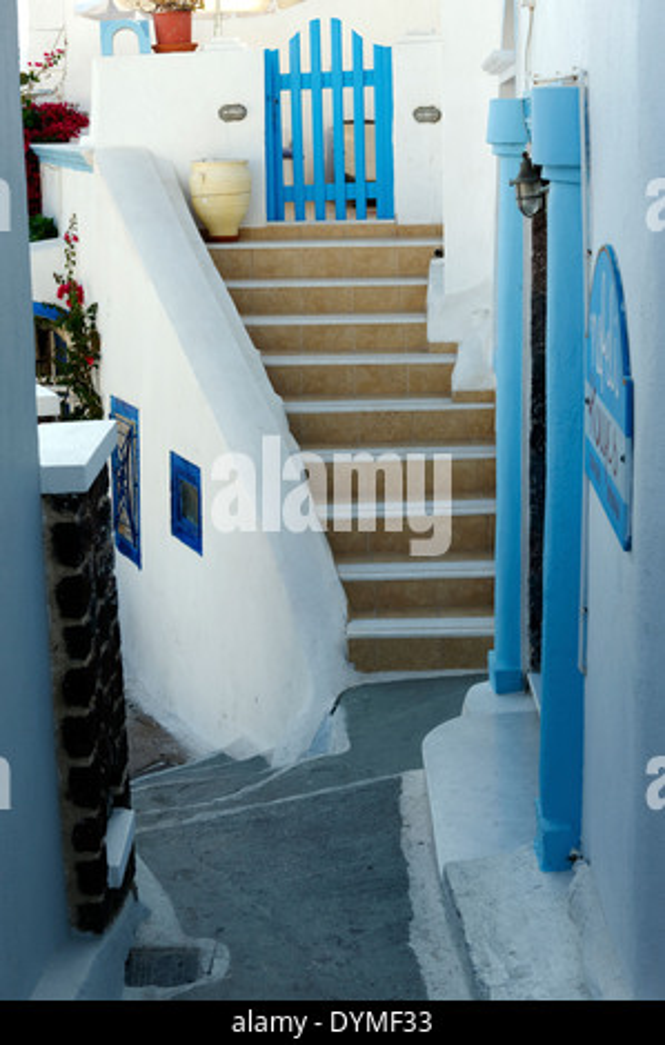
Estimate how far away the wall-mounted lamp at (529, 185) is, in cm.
647.3
